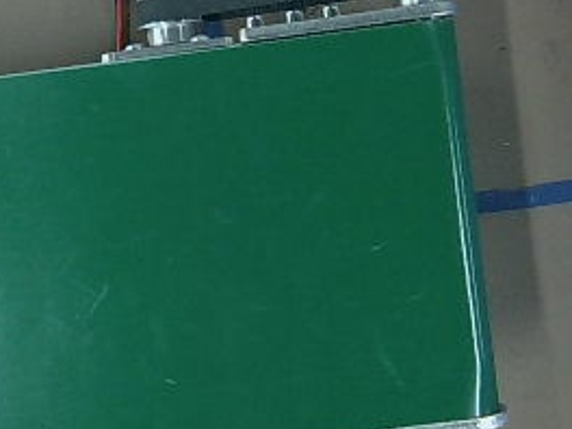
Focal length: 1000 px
### I need the actual distance from point [135, 423] to point [274, 154], not the on-screen one. Say it as you would aloud.
one hundred thirteen millimetres

### Does point [202, 183] fall at a range of less than 530 millimetres from the camera?
yes

### please estimate depth for point [271, 141]
Say it as you would aloud.
three hundred seventy millimetres

### quick q: point [343, 120] under 600 millimetres from the cam?
yes

